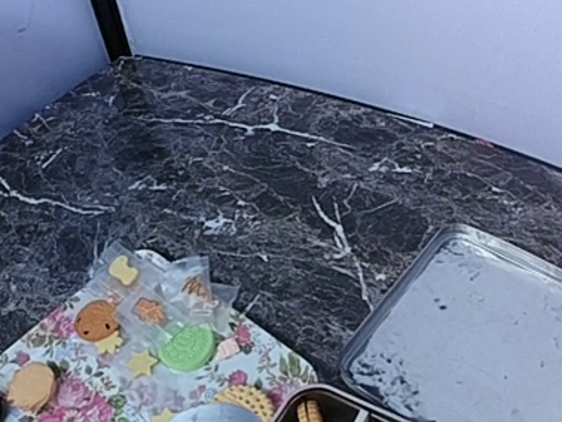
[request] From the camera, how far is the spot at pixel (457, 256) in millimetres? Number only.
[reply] 413
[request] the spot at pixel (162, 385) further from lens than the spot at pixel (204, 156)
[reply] no
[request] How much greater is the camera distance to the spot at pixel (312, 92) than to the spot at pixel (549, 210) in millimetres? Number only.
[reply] 224
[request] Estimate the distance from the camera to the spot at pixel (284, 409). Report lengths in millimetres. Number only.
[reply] 277
